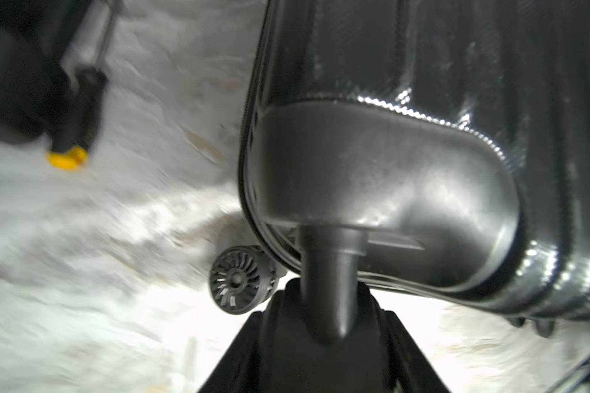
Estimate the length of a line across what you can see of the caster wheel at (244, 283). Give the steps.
Physical span: about 5.3 cm
Opposite edges: (223, 251), (259, 304)
Apparent span = sqrt((259 - 223)^2 + (304 - 251)^2) = 64 px
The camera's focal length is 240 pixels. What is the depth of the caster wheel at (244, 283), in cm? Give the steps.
Depth = focal length * physical span / apparent span = 240 * 5.3 / 64 = 19.9 cm
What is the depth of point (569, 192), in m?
0.079
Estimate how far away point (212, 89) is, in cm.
26.1
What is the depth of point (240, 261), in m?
0.212
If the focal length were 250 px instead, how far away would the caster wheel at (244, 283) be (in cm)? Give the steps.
Depth = focal length * physical span / apparent span = 250 * 5.3 / 64 = 20.7 cm
